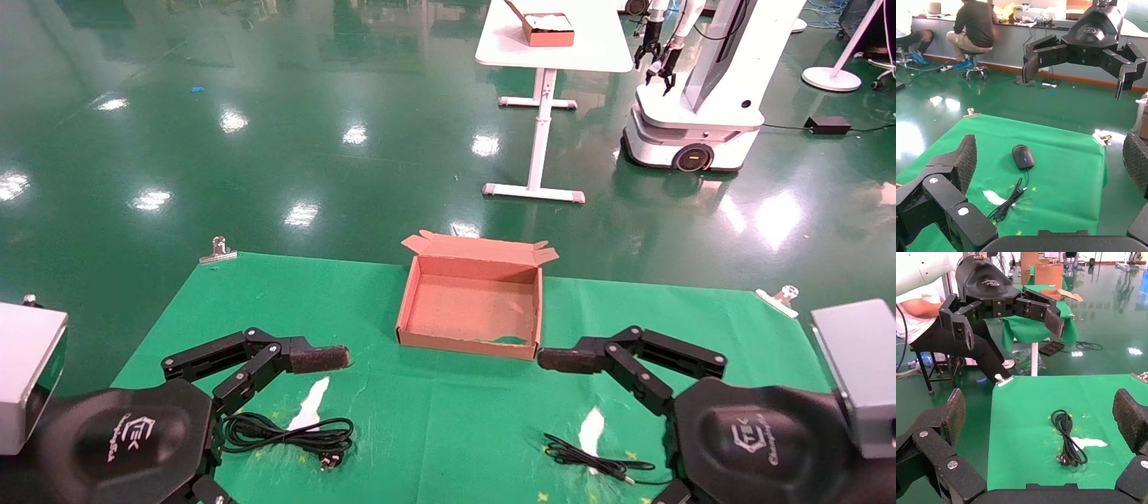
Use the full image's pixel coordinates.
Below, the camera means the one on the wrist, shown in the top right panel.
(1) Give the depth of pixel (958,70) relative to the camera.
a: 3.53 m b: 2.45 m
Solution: a
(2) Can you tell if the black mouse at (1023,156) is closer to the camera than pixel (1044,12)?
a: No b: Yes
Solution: b
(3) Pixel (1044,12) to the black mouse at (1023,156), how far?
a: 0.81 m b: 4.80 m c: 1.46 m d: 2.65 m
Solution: d
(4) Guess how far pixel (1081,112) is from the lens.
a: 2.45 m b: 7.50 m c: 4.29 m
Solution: a
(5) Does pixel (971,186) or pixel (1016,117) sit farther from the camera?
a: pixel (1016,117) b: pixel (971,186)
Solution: a
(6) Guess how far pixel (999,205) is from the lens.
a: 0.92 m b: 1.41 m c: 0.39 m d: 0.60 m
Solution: d
